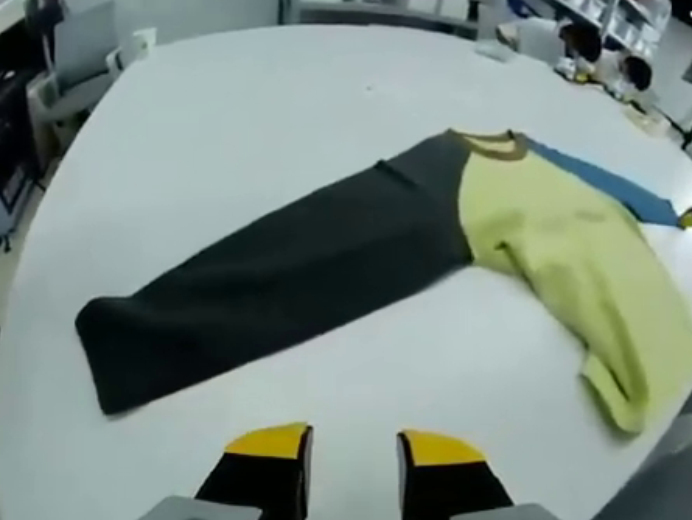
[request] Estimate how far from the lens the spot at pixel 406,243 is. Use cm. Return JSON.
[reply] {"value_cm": 26.9}
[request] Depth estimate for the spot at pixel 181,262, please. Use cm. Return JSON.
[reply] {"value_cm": 24.0}
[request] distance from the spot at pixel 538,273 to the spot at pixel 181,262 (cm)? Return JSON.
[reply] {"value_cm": 29.6}
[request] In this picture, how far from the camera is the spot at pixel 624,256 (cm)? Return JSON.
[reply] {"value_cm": 30.4}
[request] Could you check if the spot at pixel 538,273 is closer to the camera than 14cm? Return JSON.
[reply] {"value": false}
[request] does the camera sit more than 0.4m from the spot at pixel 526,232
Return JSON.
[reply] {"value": false}
